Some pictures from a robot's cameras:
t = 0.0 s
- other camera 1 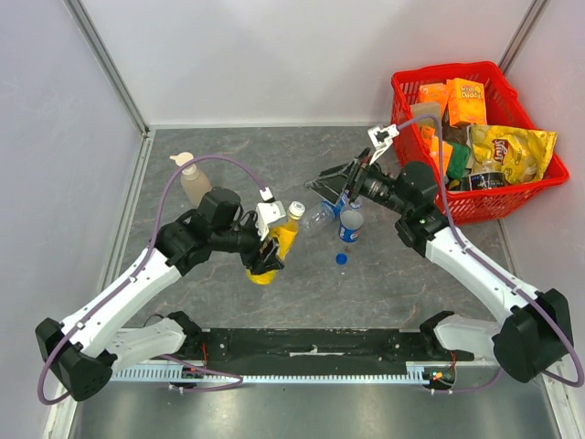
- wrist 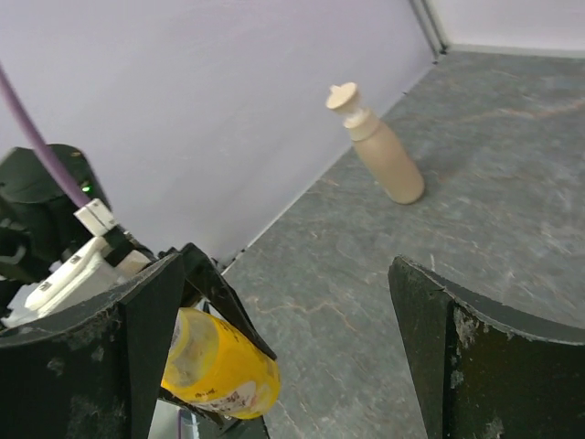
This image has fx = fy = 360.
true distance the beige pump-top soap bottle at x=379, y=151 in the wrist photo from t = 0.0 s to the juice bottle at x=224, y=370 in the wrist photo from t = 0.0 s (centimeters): 38.2
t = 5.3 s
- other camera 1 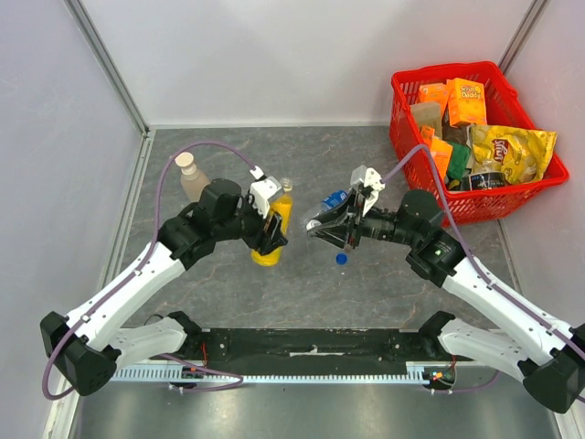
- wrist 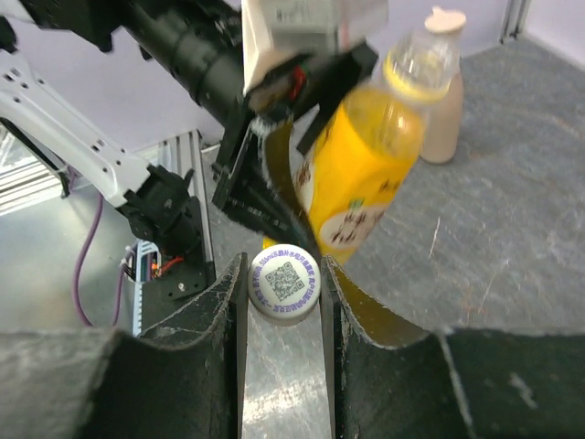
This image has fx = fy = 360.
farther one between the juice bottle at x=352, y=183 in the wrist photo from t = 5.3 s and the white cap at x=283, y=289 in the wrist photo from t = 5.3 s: juice bottle
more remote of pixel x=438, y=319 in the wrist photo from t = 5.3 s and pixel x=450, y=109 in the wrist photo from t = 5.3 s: pixel x=450, y=109 in the wrist photo from t = 5.3 s
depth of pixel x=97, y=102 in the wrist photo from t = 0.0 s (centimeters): 63.9
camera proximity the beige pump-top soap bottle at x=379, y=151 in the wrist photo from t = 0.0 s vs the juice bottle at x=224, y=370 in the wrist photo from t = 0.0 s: juice bottle
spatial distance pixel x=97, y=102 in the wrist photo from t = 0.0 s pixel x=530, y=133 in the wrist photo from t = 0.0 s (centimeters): 70.8
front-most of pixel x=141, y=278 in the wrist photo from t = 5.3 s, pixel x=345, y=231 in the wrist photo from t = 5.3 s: pixel x=345, y=231 in the wrist photo from t = 5.3 s
